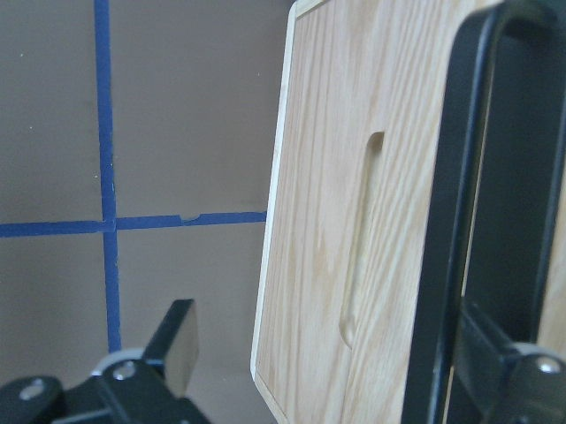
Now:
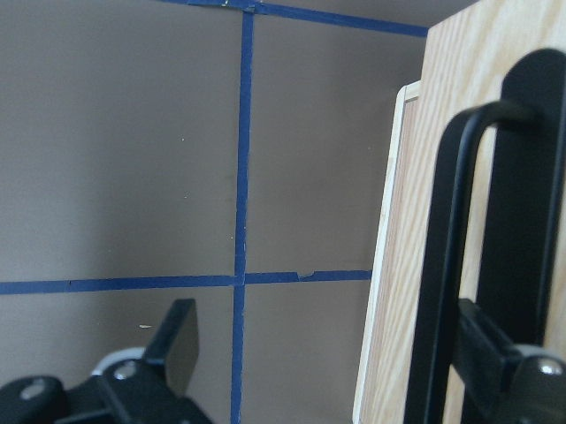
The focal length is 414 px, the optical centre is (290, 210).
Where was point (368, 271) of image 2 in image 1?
[262, 213]
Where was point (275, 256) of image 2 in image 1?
[152, 197]
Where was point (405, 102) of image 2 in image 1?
[296, 19]
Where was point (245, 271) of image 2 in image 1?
[116, 215]
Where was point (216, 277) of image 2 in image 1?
[79, 223]
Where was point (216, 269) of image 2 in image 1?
[79, 214]
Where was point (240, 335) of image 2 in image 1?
[114, 287]
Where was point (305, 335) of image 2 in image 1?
[193, 284]
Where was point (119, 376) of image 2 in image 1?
on the gripper
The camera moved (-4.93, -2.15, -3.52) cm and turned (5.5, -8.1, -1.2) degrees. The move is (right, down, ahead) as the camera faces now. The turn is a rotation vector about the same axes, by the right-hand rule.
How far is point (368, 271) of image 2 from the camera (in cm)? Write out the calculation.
Match in image 1: (262, 213)
Lens distortion: small
Without the rotation = (262, 213) rotated by (-5.5, 8.1, 1.2) degrees = (320, 253)
Disparity in x = 320 - 368 = -48 px
Pixels from centre = 320 - 290 = 30 px
Depth = (focal length * move right - pixels from centre * move ahead) / disparity = (414 * (-4.93) - 30 * (-3.52)) / (-48) = (-2041.02 - (-105.6)) / (-48) = -1935.42 / (-48) = 40.3 cm
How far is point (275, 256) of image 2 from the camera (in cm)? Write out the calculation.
Match in image 1: (152, 197)
Lens distortion: small
Without the rotation = (152, 197) rotated by (-5.5, 8.1, 1.2) degrees = (214, 234)
Disparity in x = 214 - 275 = -61 px
Pixels from centre = 214 - 290 = -76 px
Depth = (focal length * move right - pixels from centre * move ahead) / disparity = (414 * (-4.93) - (-76) * (-3.52)) / (-61) = (-2041.02 - 267.52) / (-61) = -2308.54 / (-61) = 37.8 cm
